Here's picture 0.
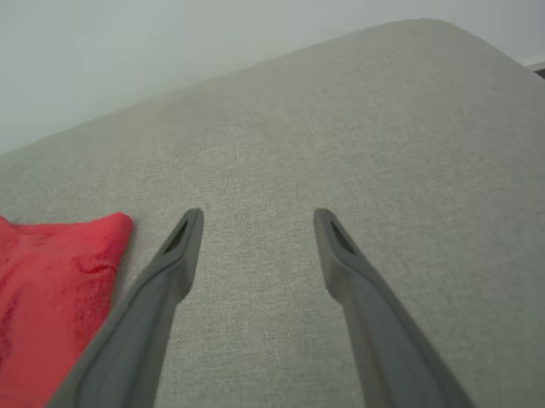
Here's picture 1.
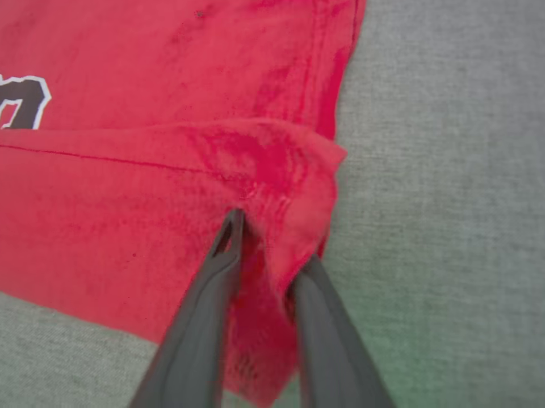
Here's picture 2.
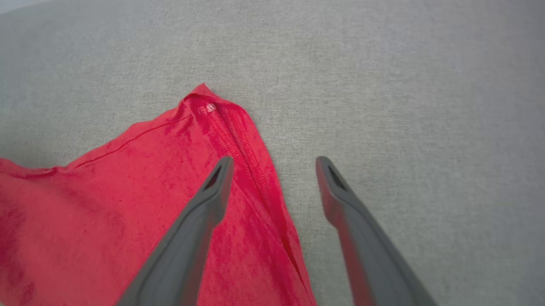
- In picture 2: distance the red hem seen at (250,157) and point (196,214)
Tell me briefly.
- Best guess: 10cm.
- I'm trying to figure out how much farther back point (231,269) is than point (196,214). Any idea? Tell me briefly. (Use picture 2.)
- Something like 8cm.
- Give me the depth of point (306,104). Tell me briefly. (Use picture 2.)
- Depth: 19cm.
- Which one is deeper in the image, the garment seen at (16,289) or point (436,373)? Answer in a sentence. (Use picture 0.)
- It's the garment seen at (16,289).
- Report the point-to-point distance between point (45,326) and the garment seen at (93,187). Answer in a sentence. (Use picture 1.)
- They're about 6cm apart.
